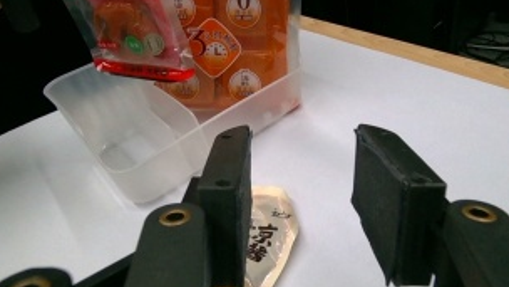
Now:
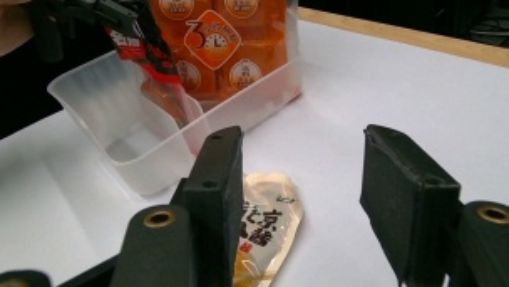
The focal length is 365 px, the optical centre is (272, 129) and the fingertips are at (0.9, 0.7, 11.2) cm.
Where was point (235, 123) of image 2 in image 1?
[242, 123]
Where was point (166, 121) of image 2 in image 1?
[163, 129]
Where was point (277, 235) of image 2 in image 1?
[271, 251]
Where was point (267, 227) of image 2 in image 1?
[262, 242]
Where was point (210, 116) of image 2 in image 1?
[207, 126]
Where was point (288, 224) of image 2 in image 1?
[284, 239]
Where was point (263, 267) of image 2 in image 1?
[257, 284]
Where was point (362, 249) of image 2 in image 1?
[357, 265]
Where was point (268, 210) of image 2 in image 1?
[264, 224]
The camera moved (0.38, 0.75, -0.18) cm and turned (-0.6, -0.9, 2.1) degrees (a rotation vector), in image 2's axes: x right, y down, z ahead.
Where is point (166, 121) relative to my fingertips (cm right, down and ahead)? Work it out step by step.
Match in image 1: (163, 129)
Lens distortion: small
Corrected for the turn = (163, 129) rotated by (0.6, 0.9, -2.1) degrees = (169, 129)
Disparity in y = 129 − 121 = 8 px, too small to triangulate
Depth ≈ 33.5 cm
Right of the camera = (x − centre x) × depth / focal length = (166 − 272) × 33.5 / 365 = -9.7 cm
Down from the camera = (y − centre y) × depth / focal length = (121 − 129) × 33.5 / 365 = -0.7 cm
Offset = (right, down, depth) − fingertips = (-9.7, -0.7, 33.5) − (0.9, 0.7, 11.2) = (-10.6, -1.4, 22.3) cm
Is that point where the fingertips would close? no
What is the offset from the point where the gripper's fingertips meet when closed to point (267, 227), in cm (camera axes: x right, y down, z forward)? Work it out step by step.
Match in image 1: (262, 242)
Lens distortion: small
Corrected for the turn = (262, 242) rotated by (0.6, 0.9, -2.1) degrees = (272, 238)
Disparity in y = 238 − 227 = 11 px
Pixels from centre = 238 − 129 = 109 px
Depth = (focal length × move down − pixels from centre × move ahead) / disparity = (365 × 0.75 − 109 × (-0.18)) / 11 = (273.75 − (-19.62)) / 11 = 293.37 / 11 = 26.7 cm
Right of the camera = (x − centre x) × depth / focal length = (267 − 272) × 26.7 / 365 = -0.4 cm
Down from the camera = (y − centre y) × depth / focal length = (227 − 129) × 26.7 / 365 = 7.2 cm
Offset = (right, down, depth) − fingertips = (-0.4, 7.2, 26.7) − (0.9, 0.7, 11.2) = (-1.3, 6.5, 15.5) cm
Is that point where the fingertips would close? no
